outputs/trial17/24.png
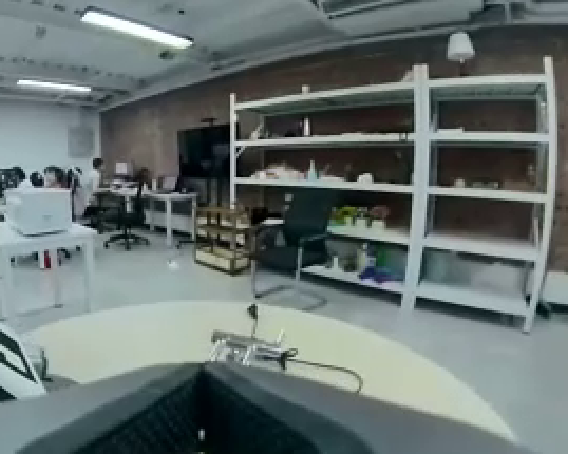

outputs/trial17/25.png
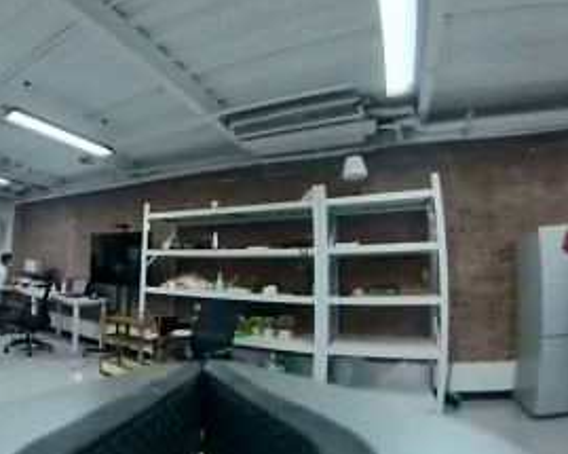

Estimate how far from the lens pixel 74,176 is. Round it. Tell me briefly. Looking through the camera, pixel 74,176 is about 4.5 m away.
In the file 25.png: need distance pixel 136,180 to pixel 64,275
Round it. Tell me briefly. A string stretched from pixel 136,180 to pixel 64,275 would measure 2.0 m.
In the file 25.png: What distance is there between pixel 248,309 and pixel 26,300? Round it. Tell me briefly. Pixel 248,309 and pixel 26,300 are 3.4 m apart.
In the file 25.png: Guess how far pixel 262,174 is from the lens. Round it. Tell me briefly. The distance from the camera to pixel 262,174 is 3.5 m.
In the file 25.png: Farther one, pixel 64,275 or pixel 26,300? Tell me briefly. From the camera's viewpoint, the farther of pixel 64,275 and pixel 26,300 is pixel 64,275.
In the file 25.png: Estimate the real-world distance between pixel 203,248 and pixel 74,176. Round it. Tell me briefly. From pixel 203,248 to pixel 74,176 it is 3.1 m.
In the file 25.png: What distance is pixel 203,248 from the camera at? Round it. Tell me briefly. Seen from the camera, pixel 203,248 lies at a depth of 3.2 m.
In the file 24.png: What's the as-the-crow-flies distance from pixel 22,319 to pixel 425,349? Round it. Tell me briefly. Going straight from pixel 22,319 to pixel 425,349 covers 2.8 m.
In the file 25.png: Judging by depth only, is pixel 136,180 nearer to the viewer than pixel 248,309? no
